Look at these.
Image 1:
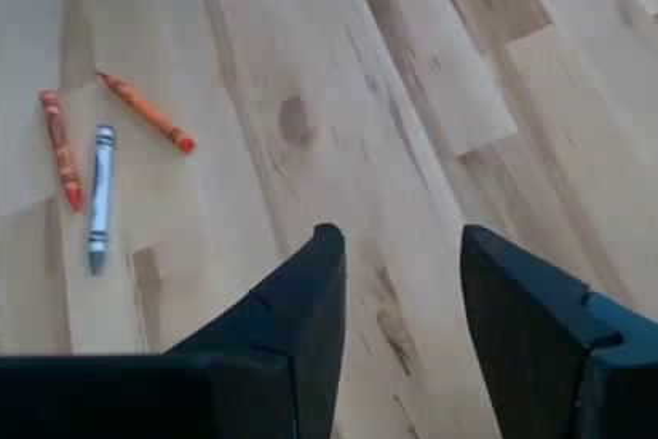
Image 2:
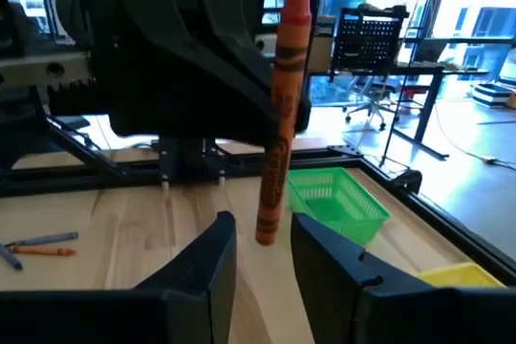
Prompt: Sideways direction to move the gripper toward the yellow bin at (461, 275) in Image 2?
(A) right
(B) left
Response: (A) right

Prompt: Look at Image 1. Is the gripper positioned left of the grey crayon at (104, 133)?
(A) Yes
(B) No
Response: (B) No

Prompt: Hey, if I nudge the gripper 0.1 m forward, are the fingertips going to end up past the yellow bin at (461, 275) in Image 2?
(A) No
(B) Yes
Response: (A) No

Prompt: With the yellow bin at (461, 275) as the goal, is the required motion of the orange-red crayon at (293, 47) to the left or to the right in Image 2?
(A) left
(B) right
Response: (B) right

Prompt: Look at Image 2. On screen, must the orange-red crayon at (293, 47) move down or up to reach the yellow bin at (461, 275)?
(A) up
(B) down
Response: (B) down

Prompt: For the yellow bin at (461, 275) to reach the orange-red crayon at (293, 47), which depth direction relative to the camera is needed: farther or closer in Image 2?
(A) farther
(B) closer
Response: (B) closer

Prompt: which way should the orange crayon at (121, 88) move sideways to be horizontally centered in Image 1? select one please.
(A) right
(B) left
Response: (A) right

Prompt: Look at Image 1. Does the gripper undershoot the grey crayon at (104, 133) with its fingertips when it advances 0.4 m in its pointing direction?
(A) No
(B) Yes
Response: (A) No

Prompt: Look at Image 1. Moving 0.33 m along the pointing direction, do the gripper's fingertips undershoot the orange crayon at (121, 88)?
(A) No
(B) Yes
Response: (A) No

